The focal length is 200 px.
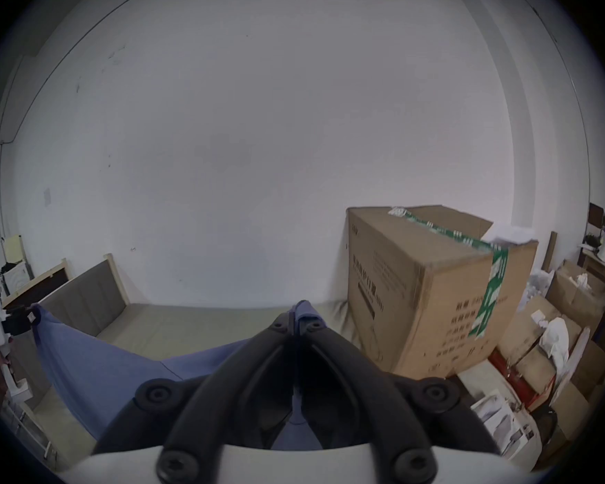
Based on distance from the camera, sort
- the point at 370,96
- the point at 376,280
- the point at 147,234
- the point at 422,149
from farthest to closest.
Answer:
the point at 147,234, the point at 422,149, the point at 370,96, the point at 376,280

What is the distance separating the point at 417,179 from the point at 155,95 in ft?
4.737

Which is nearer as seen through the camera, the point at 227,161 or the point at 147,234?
the point at 227,161

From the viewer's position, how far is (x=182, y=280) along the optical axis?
97.2cm

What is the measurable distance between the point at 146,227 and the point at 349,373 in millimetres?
1211

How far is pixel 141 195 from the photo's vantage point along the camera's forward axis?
81.4 centimetres

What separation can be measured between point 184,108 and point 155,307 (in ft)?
3.859

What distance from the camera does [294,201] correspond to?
0.865 m

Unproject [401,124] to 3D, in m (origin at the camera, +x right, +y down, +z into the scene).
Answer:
(0.479, -0.554, 0.751)

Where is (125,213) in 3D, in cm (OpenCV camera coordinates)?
(-105.0, -15.8, 83.6)

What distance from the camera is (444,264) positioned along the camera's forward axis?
0.317m

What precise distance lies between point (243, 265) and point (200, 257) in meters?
0.239

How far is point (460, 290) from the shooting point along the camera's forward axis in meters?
0.335

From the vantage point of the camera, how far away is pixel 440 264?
0.319m

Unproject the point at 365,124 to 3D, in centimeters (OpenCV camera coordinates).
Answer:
(29.0, -52.7, 75.7)

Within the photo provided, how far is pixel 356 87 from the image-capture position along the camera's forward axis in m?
0.695

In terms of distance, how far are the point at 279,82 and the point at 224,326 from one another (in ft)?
3.895

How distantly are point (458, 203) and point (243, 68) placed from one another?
1318 millimetres

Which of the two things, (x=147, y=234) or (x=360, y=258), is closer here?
(x=360, y=258)

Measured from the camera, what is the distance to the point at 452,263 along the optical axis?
1.041 ft

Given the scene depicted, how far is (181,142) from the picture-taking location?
74.8 centimetres

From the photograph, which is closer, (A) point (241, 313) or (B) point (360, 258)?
(B) point (360, 258)

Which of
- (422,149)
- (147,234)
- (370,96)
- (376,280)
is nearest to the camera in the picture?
(376,280)
